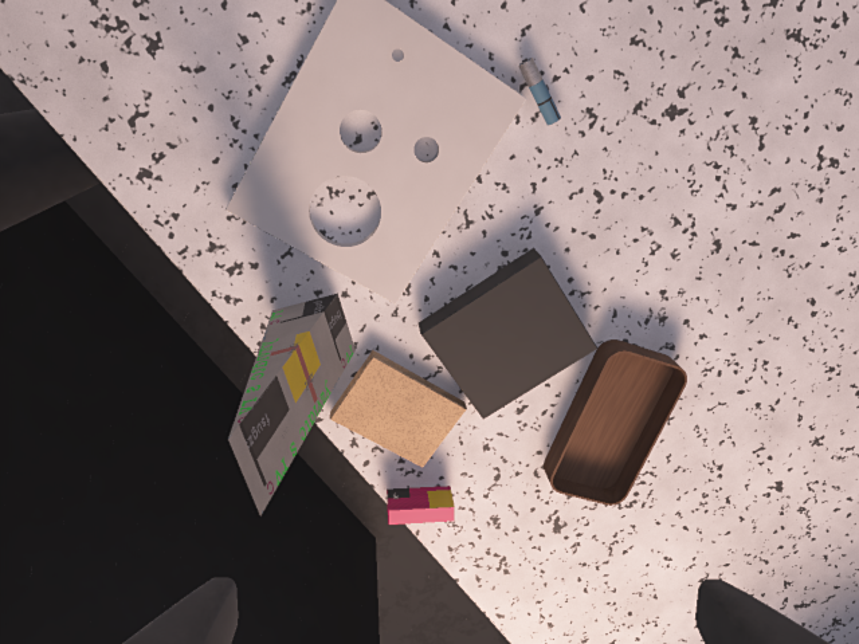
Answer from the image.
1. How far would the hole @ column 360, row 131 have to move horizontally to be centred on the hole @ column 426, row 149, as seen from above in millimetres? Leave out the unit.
45
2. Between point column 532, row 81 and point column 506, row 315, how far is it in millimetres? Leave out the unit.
160
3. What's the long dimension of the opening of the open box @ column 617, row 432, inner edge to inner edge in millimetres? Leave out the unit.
128
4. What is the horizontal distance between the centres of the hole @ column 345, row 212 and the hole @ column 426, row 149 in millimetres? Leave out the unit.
69
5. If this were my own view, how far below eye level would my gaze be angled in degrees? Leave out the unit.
68
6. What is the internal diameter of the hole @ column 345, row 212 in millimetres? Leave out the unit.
49
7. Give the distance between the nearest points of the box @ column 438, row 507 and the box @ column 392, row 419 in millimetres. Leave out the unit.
27
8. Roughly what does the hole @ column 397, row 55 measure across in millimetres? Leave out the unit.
8
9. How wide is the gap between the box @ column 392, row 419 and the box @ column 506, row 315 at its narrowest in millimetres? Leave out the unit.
7
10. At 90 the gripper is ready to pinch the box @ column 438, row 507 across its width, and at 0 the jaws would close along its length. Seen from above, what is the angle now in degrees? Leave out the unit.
0
